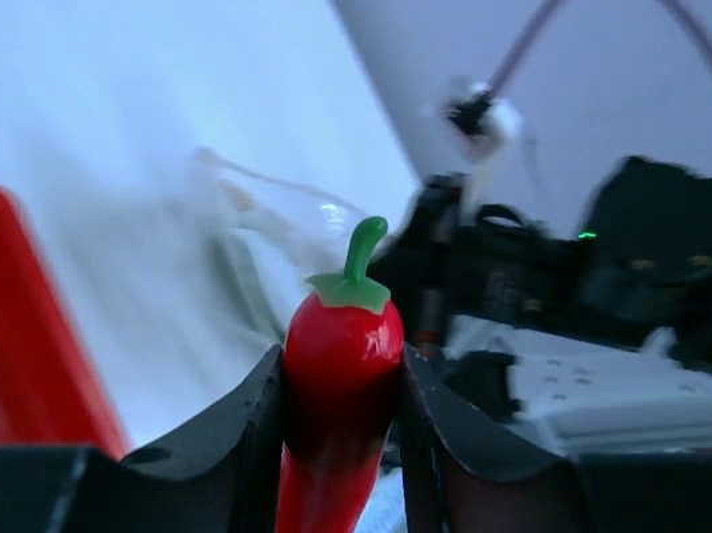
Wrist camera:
### What distance separates the point at (87, 261) from the camera (centimeters)? Digits only.
41

### Based on this photo, what's the distance between the point at (156, 324) and the point at (358, 308) (centimeters)? Digits only.
36

### Can you tell me whether the point at (222, 175) or the point at (358, 308) is closer to the camera?
point at (358, 308)

